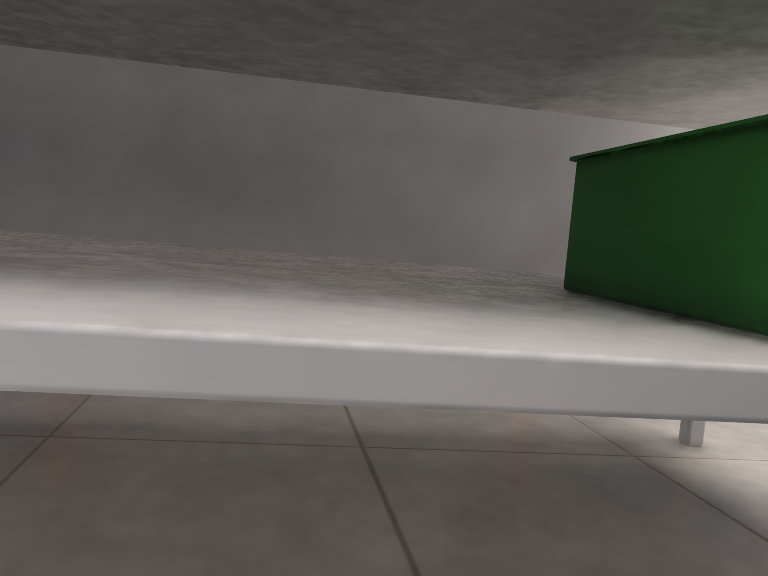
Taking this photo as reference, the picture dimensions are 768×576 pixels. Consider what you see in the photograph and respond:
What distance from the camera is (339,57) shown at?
1.212 metres

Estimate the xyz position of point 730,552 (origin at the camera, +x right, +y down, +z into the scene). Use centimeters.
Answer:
(52.7, 40.2, 106.4)

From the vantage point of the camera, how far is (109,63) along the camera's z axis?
5.263 ft

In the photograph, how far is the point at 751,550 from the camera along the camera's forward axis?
42.45 inches

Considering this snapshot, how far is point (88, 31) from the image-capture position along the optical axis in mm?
1184

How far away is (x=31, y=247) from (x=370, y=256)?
3.055ft

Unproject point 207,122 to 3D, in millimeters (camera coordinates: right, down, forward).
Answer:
(-416, -390, 1652)

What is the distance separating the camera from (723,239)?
24.76 inches

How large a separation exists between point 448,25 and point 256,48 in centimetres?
38.4

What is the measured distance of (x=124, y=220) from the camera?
64.61 inches

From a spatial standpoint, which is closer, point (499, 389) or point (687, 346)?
point (499, 389)

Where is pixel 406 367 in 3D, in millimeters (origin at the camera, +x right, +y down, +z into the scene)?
(12, 43, 379)

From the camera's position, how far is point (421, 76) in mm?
1303

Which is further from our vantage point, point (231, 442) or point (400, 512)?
point (231, 442)

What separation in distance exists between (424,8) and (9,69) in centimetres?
111.7

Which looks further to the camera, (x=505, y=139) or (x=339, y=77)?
(x=505, y=139)

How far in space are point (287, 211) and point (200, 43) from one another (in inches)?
22.01

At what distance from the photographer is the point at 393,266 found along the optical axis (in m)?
1.268

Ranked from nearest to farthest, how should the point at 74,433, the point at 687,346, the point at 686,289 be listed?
the point at 687,346 → the point at 686,289 → the point at 74,433

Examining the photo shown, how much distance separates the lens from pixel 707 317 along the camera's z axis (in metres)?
0.643

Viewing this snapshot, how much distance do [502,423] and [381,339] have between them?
4.541 ft

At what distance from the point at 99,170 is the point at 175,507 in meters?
0.898

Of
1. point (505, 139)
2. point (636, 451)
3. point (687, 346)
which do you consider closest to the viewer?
point (687, 346)
